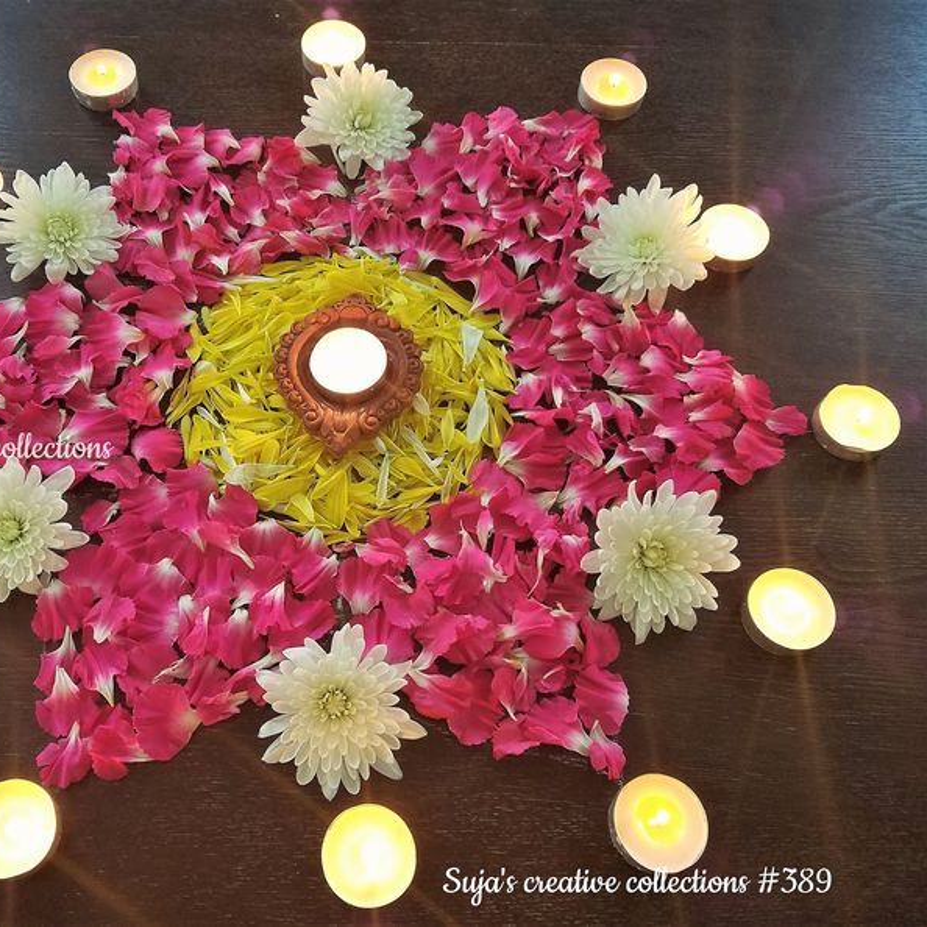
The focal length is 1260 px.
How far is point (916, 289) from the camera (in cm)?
63.1
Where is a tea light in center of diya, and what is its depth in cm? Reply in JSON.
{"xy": [348, 361], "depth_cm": 57.5}
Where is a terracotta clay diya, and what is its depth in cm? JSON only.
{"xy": [347, 373], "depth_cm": 57.3}
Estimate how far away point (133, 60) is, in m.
0.691
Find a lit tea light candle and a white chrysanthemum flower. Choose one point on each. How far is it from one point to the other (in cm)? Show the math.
Lit tea light candle: at (369, 855), depth: about 50.7 cm
White chrysanthemum flower: at (337, 712), depth: about 50.7 cm
Gap across the image: about 5.9 cm
Depth gap = 50.7 - 50.7 = 0.0 cm
Distance = sqrt(gap across the image^2 + depth gap^2) = sqrt(5.9^2 + 0.0^2) = 5.9 cm
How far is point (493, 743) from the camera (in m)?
0.526
